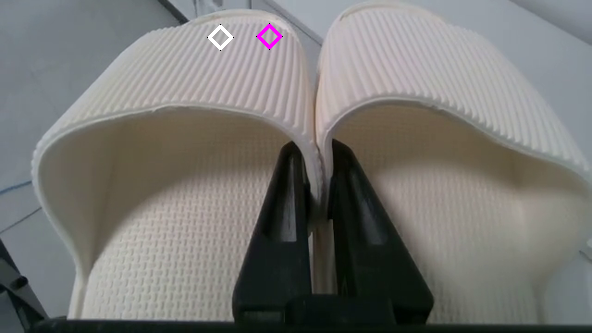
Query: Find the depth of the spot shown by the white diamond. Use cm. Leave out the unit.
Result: 18.6
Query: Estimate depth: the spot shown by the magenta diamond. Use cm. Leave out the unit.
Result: 19.4
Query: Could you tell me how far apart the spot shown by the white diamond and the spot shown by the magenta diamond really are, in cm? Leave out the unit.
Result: 3.1
